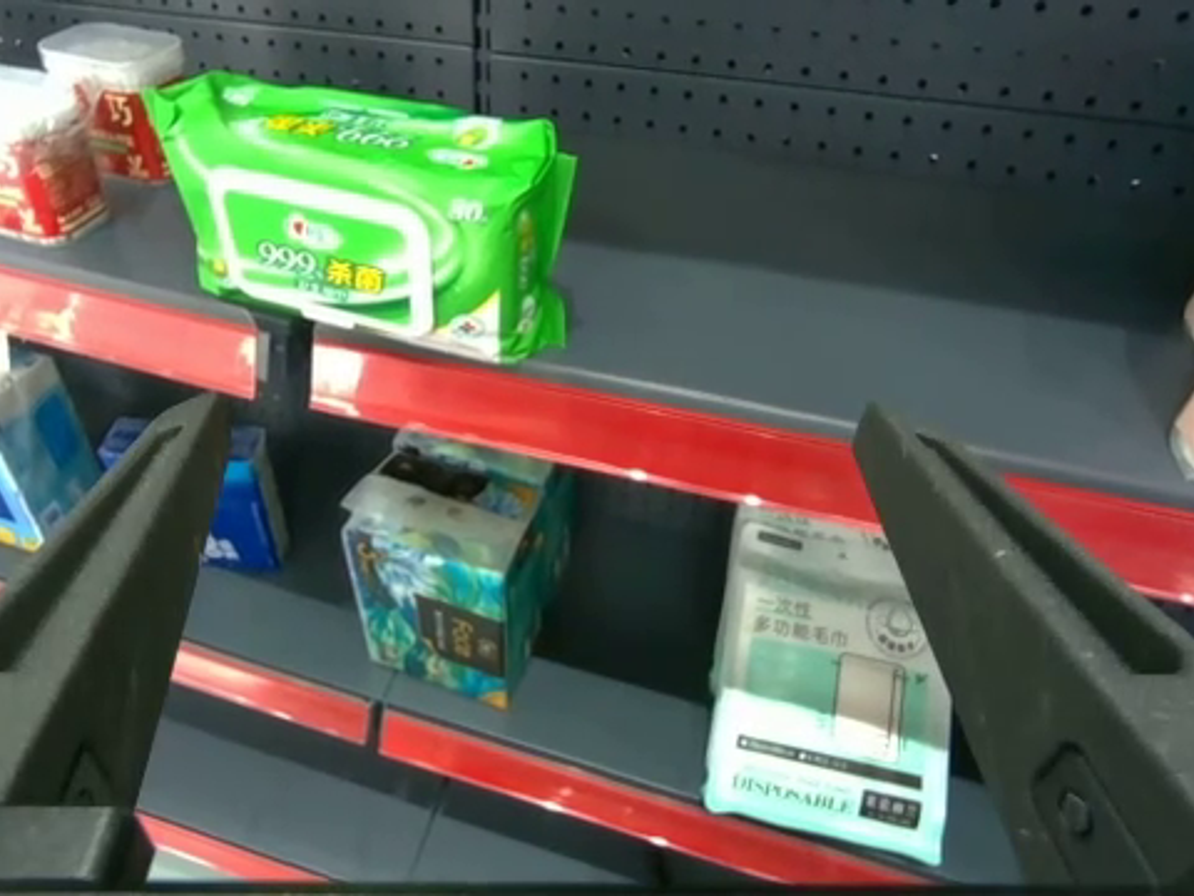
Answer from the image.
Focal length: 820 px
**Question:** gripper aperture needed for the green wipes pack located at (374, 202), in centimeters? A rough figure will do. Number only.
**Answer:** 11

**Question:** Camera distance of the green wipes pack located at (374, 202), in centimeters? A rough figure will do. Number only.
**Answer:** 36

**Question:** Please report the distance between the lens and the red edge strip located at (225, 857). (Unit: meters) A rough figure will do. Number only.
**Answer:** 0.96

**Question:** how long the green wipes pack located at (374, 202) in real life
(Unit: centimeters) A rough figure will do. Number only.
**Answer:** 18

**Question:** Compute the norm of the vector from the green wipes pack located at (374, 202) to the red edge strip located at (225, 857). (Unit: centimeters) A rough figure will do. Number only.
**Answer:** 87

